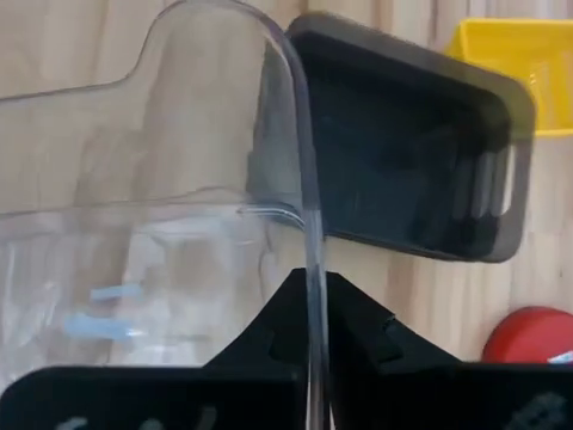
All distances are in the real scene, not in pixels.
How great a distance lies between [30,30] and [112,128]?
11.0 cm

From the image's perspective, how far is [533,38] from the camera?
1.334 feet

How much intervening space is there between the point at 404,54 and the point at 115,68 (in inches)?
9.79

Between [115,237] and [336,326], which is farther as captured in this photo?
[115,237]

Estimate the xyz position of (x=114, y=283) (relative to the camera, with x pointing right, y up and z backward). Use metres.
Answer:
(-0.141, -0.056, -0.312)

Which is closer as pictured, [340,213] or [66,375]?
[66,375]

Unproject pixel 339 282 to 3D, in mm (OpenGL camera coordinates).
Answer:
(13, -17, -97)

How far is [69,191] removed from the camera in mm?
324

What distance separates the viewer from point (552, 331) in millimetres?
402

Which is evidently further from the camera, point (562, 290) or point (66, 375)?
point (562, 290)

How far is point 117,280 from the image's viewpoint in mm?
313

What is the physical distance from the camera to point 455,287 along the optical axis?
15.81 inches

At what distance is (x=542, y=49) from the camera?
0.42m

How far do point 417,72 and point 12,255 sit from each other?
353 millimetres

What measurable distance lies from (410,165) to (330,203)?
3.65 inches

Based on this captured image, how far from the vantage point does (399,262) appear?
389 mm

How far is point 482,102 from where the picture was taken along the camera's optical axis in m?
0.32

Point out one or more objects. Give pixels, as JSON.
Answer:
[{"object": "clear basket", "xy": [103, 299]}]
